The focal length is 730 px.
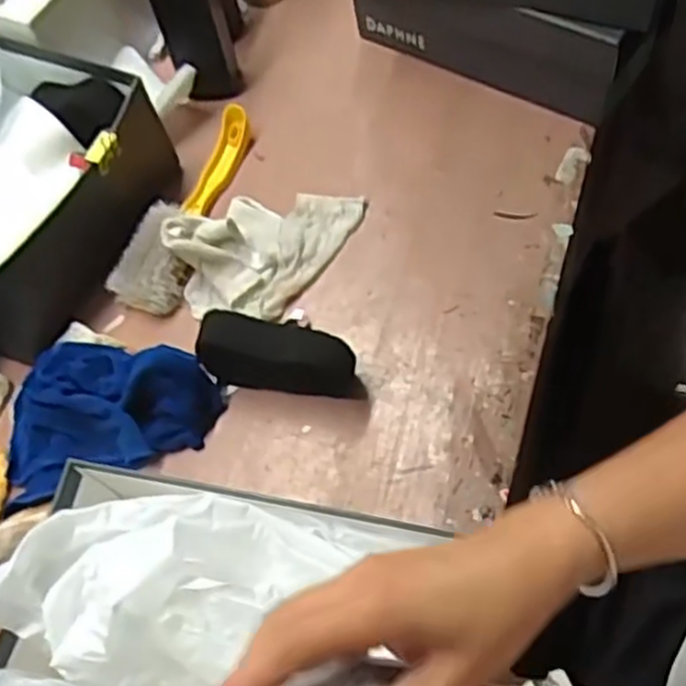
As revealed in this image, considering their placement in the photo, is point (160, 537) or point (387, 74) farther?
point (387, 74)

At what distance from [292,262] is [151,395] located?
177mm

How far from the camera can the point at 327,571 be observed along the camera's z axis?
1.471 ft

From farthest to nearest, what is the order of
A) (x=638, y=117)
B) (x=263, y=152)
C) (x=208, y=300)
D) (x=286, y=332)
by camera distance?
(x=638, y=117)
(x=263, y=152)
(x=208, y=300)
(x=286, y=332)

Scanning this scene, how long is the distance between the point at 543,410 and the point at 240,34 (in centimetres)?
55.6

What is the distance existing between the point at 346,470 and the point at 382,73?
0.45 metres

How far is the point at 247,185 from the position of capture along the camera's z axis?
0.77 meters

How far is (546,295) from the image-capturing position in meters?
0.65

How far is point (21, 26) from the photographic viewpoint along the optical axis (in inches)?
30.23

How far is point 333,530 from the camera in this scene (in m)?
0.47

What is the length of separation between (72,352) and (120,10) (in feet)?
1.27

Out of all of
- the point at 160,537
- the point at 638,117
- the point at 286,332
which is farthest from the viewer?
the point at 638,117

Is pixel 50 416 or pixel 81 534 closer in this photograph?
pixel 81 534

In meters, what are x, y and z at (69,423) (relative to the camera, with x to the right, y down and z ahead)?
(-0.215, 0.070, 0.629)

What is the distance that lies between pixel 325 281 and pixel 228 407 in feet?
0.49

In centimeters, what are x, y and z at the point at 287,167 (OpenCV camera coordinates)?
(-4.6, -16.0, 76.4)

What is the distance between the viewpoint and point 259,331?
605mm

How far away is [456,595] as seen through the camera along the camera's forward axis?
0.28 m

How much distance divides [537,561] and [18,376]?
55.4cm

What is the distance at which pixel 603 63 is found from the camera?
0.69 meters

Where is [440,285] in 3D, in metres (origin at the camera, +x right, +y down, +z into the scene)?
(0.091, -0.049, 0.676)

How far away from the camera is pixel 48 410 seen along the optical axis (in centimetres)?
63.2

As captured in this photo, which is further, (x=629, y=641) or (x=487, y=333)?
(x=487, y=333)
